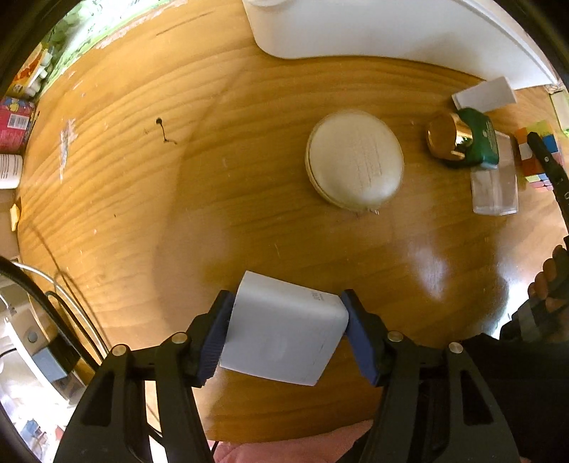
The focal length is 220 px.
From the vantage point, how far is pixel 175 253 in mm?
117

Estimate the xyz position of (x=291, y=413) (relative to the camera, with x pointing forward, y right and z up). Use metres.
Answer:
(0.141, 0.006, -0.148)

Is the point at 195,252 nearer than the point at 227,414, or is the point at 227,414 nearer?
the point at 195,252

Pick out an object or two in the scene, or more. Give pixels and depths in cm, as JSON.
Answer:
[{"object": "white box", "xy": [285, 335], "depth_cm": 9.7}]

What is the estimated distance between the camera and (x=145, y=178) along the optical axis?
0.110 meters

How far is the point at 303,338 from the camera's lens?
0.098m

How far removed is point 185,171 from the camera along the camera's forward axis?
0.110 m

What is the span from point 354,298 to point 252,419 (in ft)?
0.479

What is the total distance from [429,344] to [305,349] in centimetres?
11.7

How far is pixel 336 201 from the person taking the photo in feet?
0.334

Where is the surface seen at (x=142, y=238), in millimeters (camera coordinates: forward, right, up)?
(115, -88, 0)

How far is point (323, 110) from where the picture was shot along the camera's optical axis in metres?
0.107

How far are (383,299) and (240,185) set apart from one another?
11.0 cm

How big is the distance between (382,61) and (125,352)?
21.2 cm

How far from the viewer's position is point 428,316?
0.423 ft

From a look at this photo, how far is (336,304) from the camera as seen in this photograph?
4.07 inches

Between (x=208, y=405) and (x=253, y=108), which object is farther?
(x=208, y=405)
